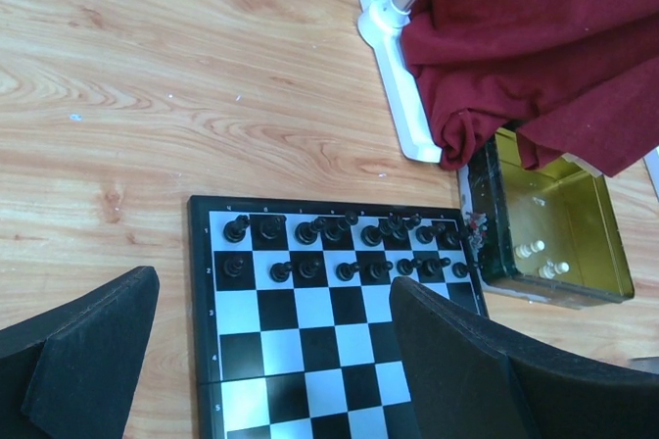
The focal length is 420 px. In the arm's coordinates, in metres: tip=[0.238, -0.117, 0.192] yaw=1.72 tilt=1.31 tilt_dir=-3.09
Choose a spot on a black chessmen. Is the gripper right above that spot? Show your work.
Black chessmen: at (236, 227)
Going straight down, the gripper lands at: (183, 350)
Gap right in the image ≈ 0.025 m
Gap up in the image ≈ 0.087 m
Image right, in the arm's axes = (cos(yaw), sin(yaw)) = (cos(1.72), sin(1.72)) = (-0.149, 0.989)
Image up, in the arm's axes = (-sin(yaw), cos(yaw)) = (-0.989, -0.149)
Move = gap right · image right + gap up · image up = 0.025 · (-0.149, 0.989) + 0.087 · (-0.989, -0.149) = (-0.090, 0.012) m
Goal = tip + move = (0.238, -0.117) + (-0.090, 0.012) = (0.148, -0.105) m
Distance to move = √((-0.090)² + 0.012²) = 0.091 m
Lined up (within 0.02 m)? 0.091 ≥ 0.02, so no
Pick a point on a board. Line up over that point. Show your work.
Board: at (305, 396)
Going straight down, the gripper lands at: (183, 350)
Gap right in the image ≈ 0.090 m
Gap up in the image ≈ -0.029 m
Image right, in the arm's axes = (cos(yaw), sin(yaw)) = (cos(1.72), sin(1.72)) = (-0.149, 0.989)
Image up, in the arm's axes = (-sin(yaw), cos(yaw)) = (-0.989, -0.149)
Move = gap right · image right + gap up · image up = 0.090 · (-0.149, 0.989) + (-0.029) · (-0.989, -0.149) = (0.015, 0.093) m
Goal = tip + move = (0.238, -0.117) + (0.015, 0.093) = (0.253, -0.024) m
Distance to move = √(0.015² + 0.093²) = 0.094 m
Already lined up (within 0.02 m)? 0.094 ≥ 0.02, so no
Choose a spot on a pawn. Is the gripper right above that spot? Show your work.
Pawn: at (348, 268)
Going straight down, the gripper lands at: (183, 350)
Gap right in the image ≈ 0.126 m
Gap up in the image ≈ 0.072 m
Image right, in the arm's axes = (cos(yaw), sin(yaw)) = (cos(1.72), sin(1.72)) = (-0.149, 0.989)
Image up, in the arm's axes = (-sin(yaw), cos(yaw)) = (-0.989, -0.149)
Move = gap right · image right + gap up · image up = 0.126 · (-0.149, 0.989) + 0.072 · (-0.989, -0.149) = (-0.090, 0.114) m
Goal = tip + move = (0.238, -0.117) + (-0.090, 0.114) = (0.148, -0.003) m
Distance to move = √((-0.090)² + 0.114²) = 0.145 m
Lined up (within 0.02 m)? 0.145 ≥ 0.02, so no
